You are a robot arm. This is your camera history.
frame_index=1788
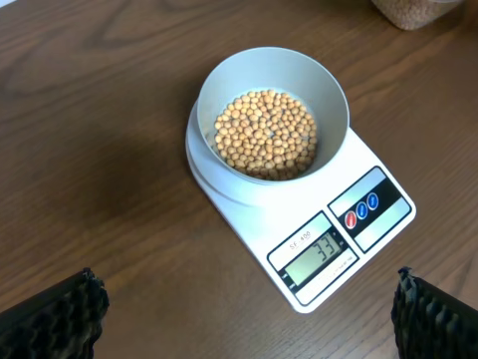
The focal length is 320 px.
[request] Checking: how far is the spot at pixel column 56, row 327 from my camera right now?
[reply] 8.0 centimetres
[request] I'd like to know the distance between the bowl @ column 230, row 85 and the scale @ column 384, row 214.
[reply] 18.5 centimetres
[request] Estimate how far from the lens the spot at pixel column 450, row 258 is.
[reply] 30.2 centimetres
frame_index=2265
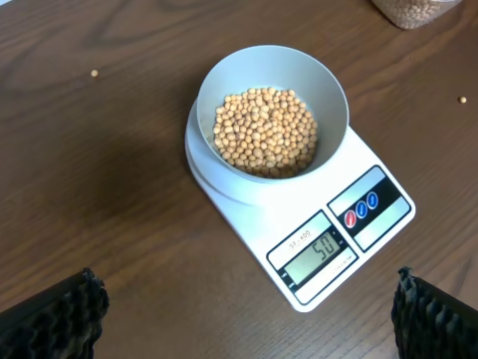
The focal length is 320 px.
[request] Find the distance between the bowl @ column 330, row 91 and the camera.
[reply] 26.9 centimetres
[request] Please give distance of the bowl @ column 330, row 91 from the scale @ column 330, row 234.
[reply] 12.5 centimetres
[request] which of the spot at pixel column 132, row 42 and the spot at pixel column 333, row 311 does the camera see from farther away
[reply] The spot at pixel column 132, row 42
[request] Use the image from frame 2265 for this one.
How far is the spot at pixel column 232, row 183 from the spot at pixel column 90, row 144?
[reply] 15.6 centimetres
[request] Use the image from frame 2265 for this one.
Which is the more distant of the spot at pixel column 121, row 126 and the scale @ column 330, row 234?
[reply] The spot at pixel column 121, row 126
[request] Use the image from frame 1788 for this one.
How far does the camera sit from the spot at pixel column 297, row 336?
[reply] 27.8 centimetres
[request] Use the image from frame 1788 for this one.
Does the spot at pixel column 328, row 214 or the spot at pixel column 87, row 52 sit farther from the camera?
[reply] The spot at pixel column 87, row 52
